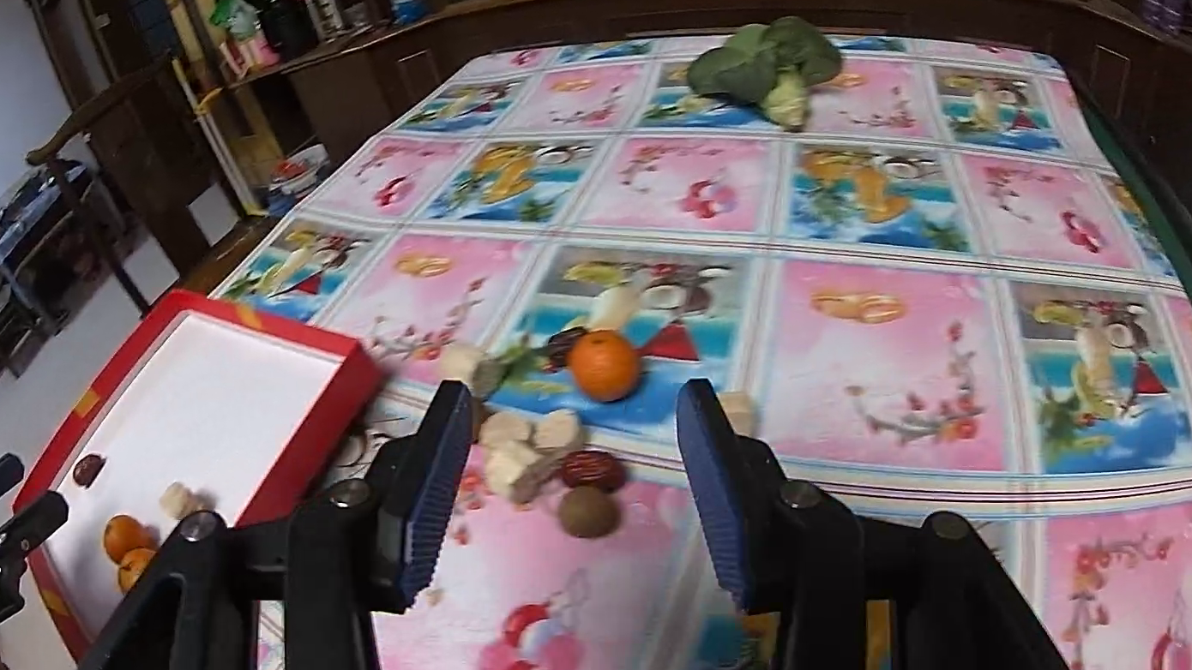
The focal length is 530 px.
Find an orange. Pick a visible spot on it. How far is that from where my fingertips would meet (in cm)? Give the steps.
Where the fingertips would meet: at (575, 407), depth ≈ 12.9 cm
Orange: at (603, 361), depth ≈ 23.7 cm
Forward = object depth − fingertip depth = 23.7 − 12.9 = 10.8 cm
Right of the fingertips ≈ 1.3 cm
Down from the fingertips ≈ 0.8 cm
Distance = √(forward² + right² + down²) = √(10.8² + 1.3² + 0.8²) = 10.9 cm
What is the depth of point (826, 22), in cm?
105.7
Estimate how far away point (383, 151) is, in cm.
54.6
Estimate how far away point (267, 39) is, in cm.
146.1
